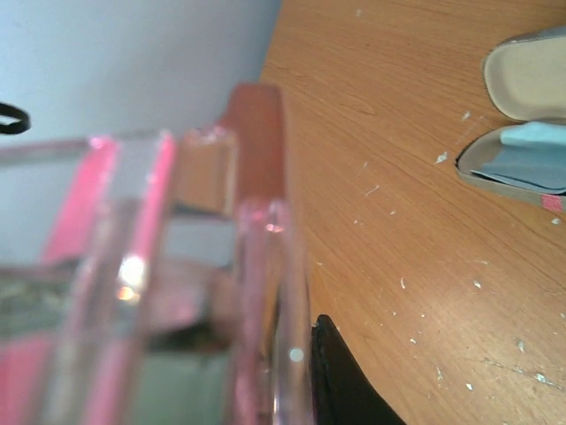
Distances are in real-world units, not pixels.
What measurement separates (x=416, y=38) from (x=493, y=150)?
15.2 cm

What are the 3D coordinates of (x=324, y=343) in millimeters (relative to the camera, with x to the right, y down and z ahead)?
(9, 29, 75)

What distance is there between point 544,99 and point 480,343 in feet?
0.589

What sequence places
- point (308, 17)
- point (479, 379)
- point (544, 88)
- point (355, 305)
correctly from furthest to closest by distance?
point (308, 17)
point (355, 305)
point (479, 379)
point (544, 88)

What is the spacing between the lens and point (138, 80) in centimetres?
62.4

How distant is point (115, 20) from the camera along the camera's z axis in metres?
0.562

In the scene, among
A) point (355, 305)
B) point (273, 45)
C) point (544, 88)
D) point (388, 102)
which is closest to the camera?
point (544, 88)

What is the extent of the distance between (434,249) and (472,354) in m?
0.087

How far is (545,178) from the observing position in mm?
203

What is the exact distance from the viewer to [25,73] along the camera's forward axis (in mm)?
555

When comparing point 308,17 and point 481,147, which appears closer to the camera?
point 481,147

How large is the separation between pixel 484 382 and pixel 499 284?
0.247 feet

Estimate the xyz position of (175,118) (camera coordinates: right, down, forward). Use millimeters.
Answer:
(-213, -184, 687)

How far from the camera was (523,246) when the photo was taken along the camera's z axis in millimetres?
241

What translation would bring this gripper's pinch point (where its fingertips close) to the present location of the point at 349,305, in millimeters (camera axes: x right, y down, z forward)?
(74, 75, 296)

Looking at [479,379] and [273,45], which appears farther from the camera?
[273,45]

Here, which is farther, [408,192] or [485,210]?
[408,192]

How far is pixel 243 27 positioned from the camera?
0.641 m

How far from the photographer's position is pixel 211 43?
2.088 ft

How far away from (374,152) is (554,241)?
0.186 meters

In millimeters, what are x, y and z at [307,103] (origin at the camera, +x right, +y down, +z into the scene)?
(35, -152, 490)

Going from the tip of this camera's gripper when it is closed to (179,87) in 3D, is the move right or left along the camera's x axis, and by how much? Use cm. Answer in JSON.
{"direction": "left", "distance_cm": 19.9}

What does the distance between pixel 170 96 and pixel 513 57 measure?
58.5cm

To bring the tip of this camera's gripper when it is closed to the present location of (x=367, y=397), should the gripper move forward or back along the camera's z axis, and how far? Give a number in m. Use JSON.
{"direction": "back", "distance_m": 0.040}

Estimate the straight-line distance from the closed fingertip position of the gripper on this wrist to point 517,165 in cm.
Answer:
20.9

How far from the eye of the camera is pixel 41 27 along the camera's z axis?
1.742ft

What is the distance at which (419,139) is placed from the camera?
0.322 metres
